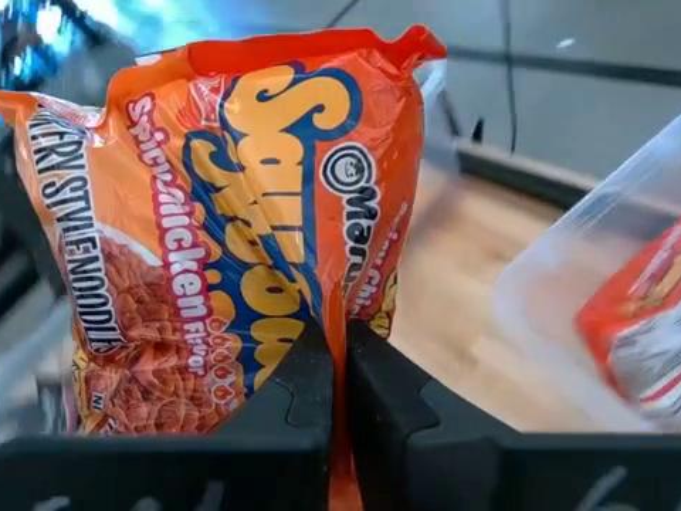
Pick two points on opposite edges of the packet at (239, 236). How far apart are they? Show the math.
Real size ≈ 9.5 cm
Edge pixels: (29, 195), (395, 267)
Apparent size = √((395 − 29)² + (267 − 195)²) = 373 px
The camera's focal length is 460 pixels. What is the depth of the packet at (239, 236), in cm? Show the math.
Distance = focal length × real size ÷ apparent size = 460 × 9.5 ÷ 373 = 11.7 cm
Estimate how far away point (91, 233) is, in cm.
11.7
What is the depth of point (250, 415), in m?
0.063
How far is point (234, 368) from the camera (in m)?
0.115
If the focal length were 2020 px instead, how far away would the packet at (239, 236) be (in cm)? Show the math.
Distance = focal length × real size ÷ apparent size = 2020 × 9.5 ÷ 373 = 51.4 cm
